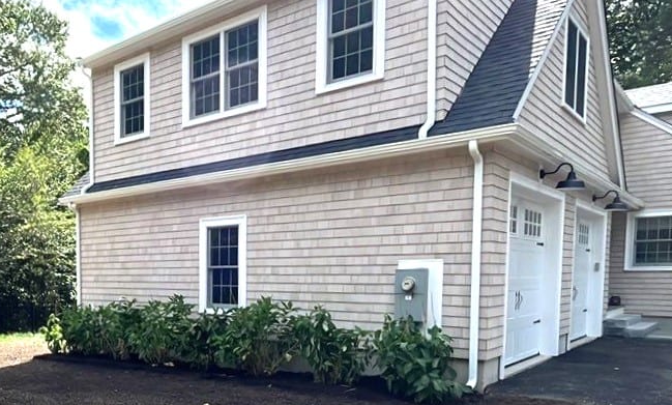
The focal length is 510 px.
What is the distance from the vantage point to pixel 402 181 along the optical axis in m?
5.81

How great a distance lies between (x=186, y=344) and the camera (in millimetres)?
7110

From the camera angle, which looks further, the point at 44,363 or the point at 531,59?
the point at 44,363

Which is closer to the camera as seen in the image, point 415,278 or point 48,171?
point 415,278

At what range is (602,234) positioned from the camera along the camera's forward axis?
9118 millimetres

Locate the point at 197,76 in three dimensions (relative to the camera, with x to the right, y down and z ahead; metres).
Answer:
(-2.23, -2.03, 8.14)

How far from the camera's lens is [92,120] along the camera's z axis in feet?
32.3

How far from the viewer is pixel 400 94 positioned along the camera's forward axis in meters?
5.90

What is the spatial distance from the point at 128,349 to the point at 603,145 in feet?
27.7

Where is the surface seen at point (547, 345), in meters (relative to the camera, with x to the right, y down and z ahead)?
(2.97, 2.00, 7.24)

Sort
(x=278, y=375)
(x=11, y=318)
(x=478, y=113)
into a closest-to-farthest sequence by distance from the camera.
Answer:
(x=478, y=113) → (x=278, y=375) → (x=11, y=318)

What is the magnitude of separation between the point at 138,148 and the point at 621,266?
33.0 feet

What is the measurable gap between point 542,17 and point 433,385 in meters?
4.63

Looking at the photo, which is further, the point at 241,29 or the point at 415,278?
the point at 241,29

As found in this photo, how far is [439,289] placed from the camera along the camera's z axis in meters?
5.48

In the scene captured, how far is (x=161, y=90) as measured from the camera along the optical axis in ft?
28.2

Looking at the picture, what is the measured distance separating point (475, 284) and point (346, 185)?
195 centimetres

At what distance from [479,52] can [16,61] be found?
2168 centimetres

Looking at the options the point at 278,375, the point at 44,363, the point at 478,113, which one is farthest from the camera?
the point at 44,363

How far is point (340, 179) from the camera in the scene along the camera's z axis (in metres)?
6.31

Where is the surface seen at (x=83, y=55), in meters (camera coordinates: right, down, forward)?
(-4.73, -2.76, 9.50)

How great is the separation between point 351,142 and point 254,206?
1819mm

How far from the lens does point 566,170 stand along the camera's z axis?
22.6 feet
